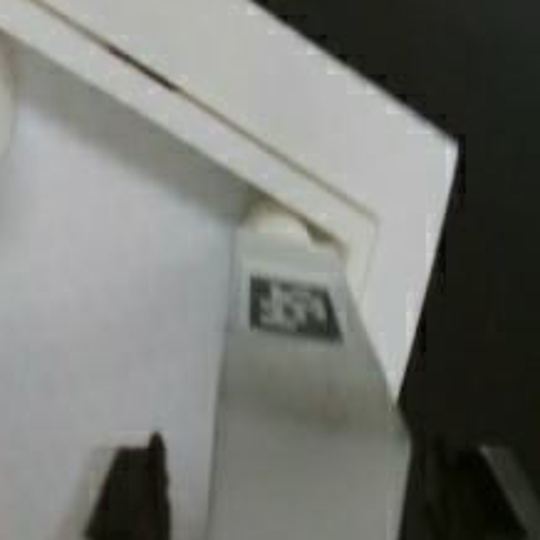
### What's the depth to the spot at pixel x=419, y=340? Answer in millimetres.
167 mm

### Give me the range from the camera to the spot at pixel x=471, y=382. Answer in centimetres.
17.1 cm

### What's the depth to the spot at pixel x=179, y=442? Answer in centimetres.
16.3 cm

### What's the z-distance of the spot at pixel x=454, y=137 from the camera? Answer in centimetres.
15.5 cm

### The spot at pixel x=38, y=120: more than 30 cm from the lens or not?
Nope

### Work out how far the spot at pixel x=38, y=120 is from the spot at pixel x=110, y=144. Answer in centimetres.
2.5 cm

